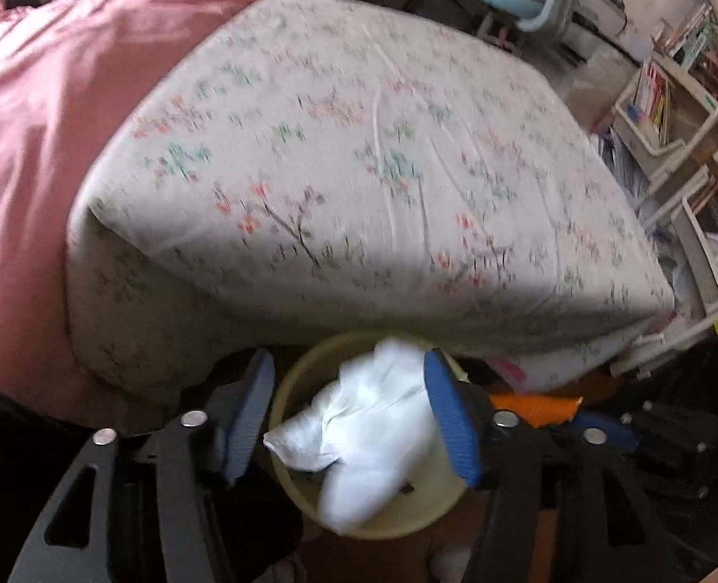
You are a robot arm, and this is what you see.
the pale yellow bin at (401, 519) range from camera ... 27.0 centimetres
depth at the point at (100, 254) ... 15.2 centimetres
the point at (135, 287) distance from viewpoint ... 18.9 centimetres
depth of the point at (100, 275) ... 15.8 centimetres
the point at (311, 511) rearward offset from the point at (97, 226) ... 9.7 centimetres
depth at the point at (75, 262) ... 14.2 centimetres
